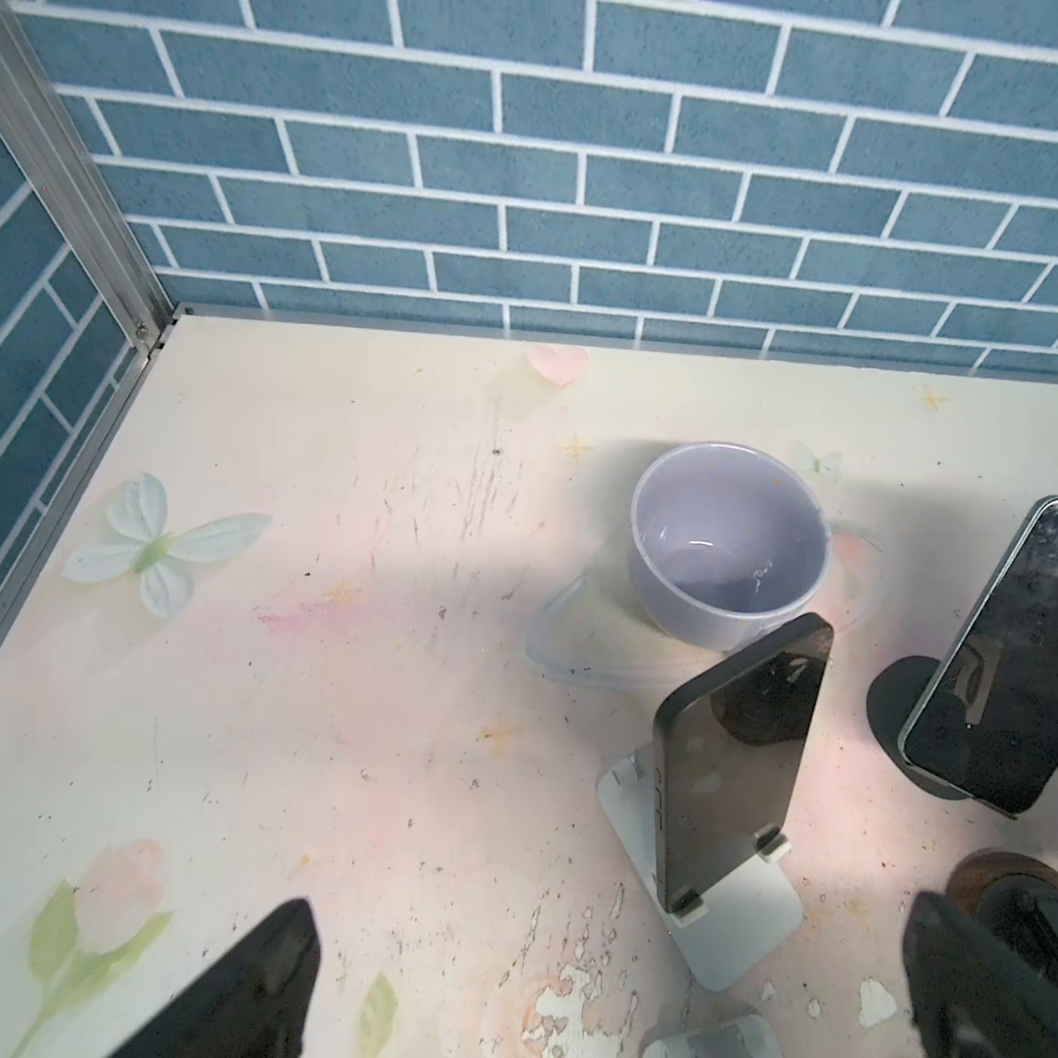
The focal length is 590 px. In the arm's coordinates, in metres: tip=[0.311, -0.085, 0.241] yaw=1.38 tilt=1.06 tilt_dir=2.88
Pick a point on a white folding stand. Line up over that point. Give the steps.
White folding stand: pixel (735, 924)
Spot straight below the gripper: (541, 979)
Gap right in the picture: about 0.097 m
Gap up in the picture: about 0.021 m
Picture right, in the arm's axes = (cos(yaw), sin(yaw)) = (cos(1.38), sin(1.38)) = (0.190, 0.982)
Picture up, in the arm's axes = (-sin(yaw), cos(yaw)) = (-0.982, 0.190)
Move = gap right * picture right + gap up * picture up = 0.097 * (0.190, 0.982) + 0.021 * (-0.982, 0.190) = (-0.002, 0.099) m
Goal = tip + move = (0.311, -0.085) + (-0.002, 0.099) = (0.309, 0.014) m
Distance to move = sqrt((-0.002)^2 + 0.099^2) = 0.099 m
Already lined up (within 0.02 m)? 0.099 >= 0.02, so no
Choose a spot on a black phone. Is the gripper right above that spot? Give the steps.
Black phone: pixel (735, 761)
Spot straight below the gripper: (541, 979)
Gap right in the picture: about 0.063 m
Gap up in the picture: about 0.059 m
Picture right, in the arm's axes = (cos(yaw), sin(yaw)) = (cos(1.38), sin(1.38)) = (0.190, 0.982)
Picture up, in the arm's axes = (-sin(yaw), cos(yaw)) = (-0.982, 0.190)
Move = gap right * picture right + gap up * picture up = 0.063 * (0.190, 0.982) + 0.059 * (-0.982, 0.190) = (-0.046, 0.073) m
Goal = tip + move = (0.311, -0.085) + (-0.046, 0.073) = (0.265, -0.012) m
Distance to move = sqrt((-0.046)^2 + 0.073^2) = 0.086 m
Lined up (within 0.02 m)? 0.086 >= 0.02, so no
